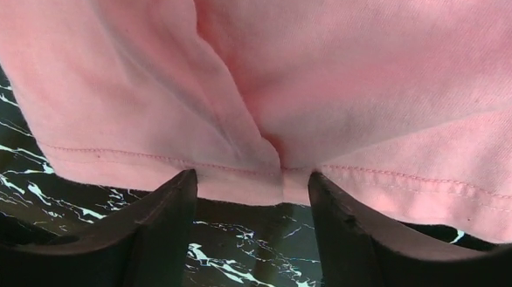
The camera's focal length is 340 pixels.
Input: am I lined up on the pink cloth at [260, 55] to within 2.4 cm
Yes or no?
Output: No
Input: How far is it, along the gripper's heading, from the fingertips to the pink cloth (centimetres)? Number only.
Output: 1.1
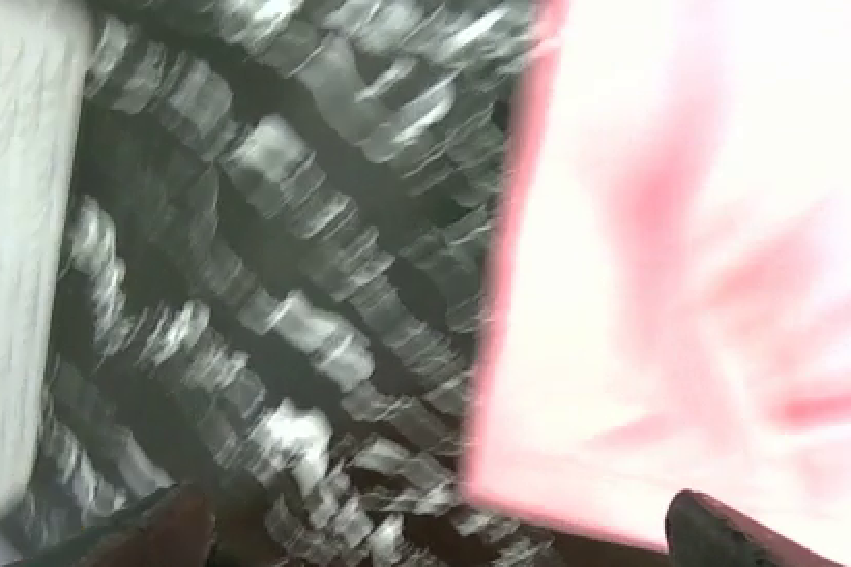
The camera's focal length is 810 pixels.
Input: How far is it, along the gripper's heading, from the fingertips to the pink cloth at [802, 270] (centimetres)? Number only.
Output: 11.5
